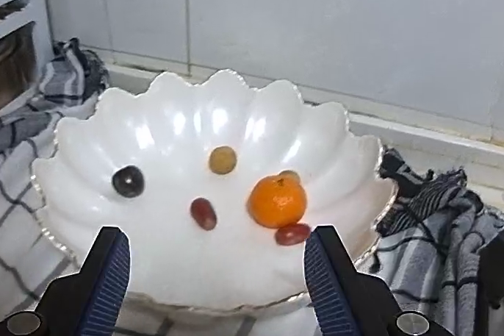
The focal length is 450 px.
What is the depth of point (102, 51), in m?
0.56
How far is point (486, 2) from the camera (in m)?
0.35
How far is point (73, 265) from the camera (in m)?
0.34
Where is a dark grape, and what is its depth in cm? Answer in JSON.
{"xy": [128, 181], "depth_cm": 39.1}
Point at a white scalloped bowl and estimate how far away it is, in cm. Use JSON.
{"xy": [152, 124], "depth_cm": 44.6}
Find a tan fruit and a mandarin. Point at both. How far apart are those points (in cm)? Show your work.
Tan fruit: at (222, 161), depth ≈ 42.2 cm
Mandarin: at (277, 201), depth ≈ 35.6 cm
Gap across the image ≈ 5.1 cm
Depth gap = 42.2 − 35.6 = 6.6 cm
Straight-line distance = √(gap across the image² + depth gap²) = √(5.1² + 6.6²) = 8.3 cm
